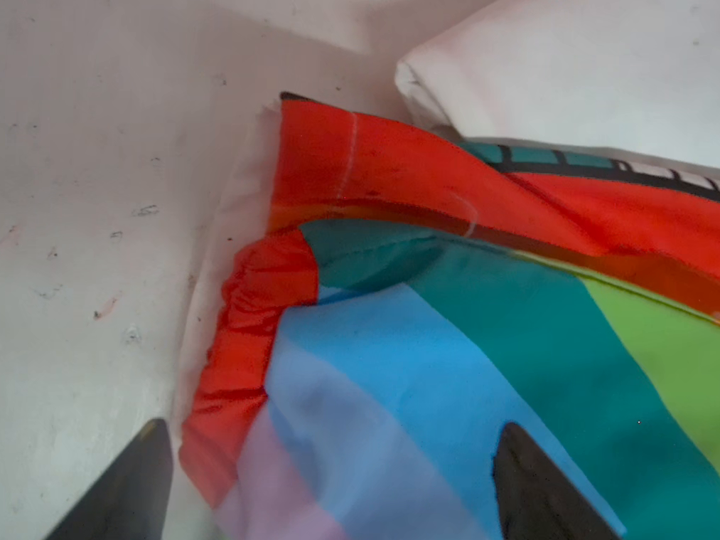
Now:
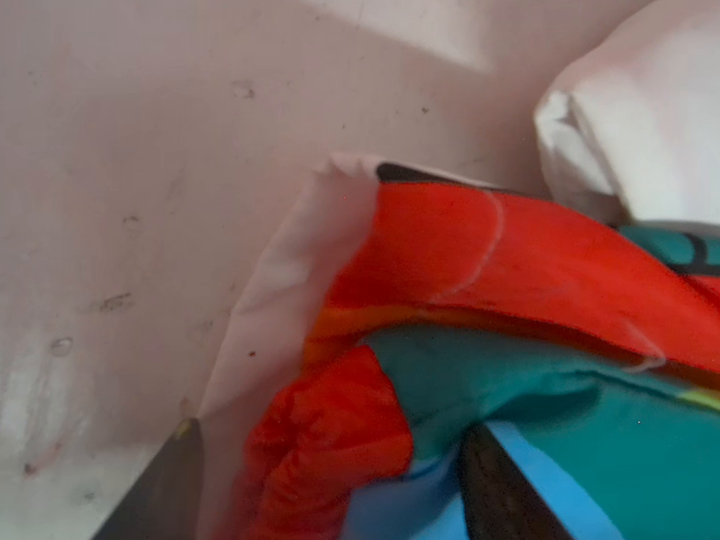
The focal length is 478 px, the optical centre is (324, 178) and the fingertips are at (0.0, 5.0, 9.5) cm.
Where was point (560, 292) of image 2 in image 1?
[400, 174]
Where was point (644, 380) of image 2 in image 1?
[480, 241]
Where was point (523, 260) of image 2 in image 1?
[372, 153]
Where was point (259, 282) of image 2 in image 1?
[230, 191]
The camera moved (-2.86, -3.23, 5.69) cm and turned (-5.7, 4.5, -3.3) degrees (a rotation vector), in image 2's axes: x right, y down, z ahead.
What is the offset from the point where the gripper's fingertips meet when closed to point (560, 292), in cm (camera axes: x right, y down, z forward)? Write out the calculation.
Match in image 1: (400, 174)
Lens distortion: small
Corrected for the turn = (400, 174) rotated by (5.7, -4.5, 3.3) degrees = (364, 130)
Shift in x = 364 − 560 = -196 px
Pixels from centre = 364 − 324 = 40 px
Depth = (focal length × move right − pixels from centre × move ahead) ÷ shift = (478 × (-2.86) − 40 × 5.69) ÷ (-196) = (-1367.08 − 227.6) ÷ (-196) = -1594.68 ÷ (-196) = 8.1 cm
Right of the camera = (x − centre x) × depth ÷ focal length = (560 − 324) × 8.1 ÷ 478 = 4.0 cm
Down from the camera = (y − centre y) × depth ÷ focal length = (292 − 178) × 8.1 ÷ 478 = 1.9 cm
From the fingertips = (right, down, depth) − fingertips = (4.0, 1.9, 8.1) − (0.0, 5.0, 9.5) = (4.0, -3.1, -1.4) cm
Is that point where the fingertips would close? no
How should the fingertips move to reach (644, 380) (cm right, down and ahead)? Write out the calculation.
Match in image 1: (480, 241)
Lens distortion: small
Corrected for the turn = (480, 241) rotated by (5.7, -4.5, 3.3) degrees = (436, 200)
Shift in x = 436 − 644 = -208 px
Pixels from centre = 436 − 324 = 112 px
Depth = (focal length × move right − pixels from centre × move ahead) ÷ shift = (478 × (-2.86) − 112 × 5.69) ÷ (-208) = (-1367.08 − 637.28) ÷ (-208) = -2004.36 ÷ (-208) = 9.6 cm
Right of the camera ≈ 6.5 cm
Down from the camera ≈ 3.8 cm
From the fingertips = (right, down, depth) − fingertips = (6.5, 3.8, 9.6) − (0.0, 5.0, 9.5) = (6.5, -1.2, 0.1) cm
Is that point where the fingertips would close? no
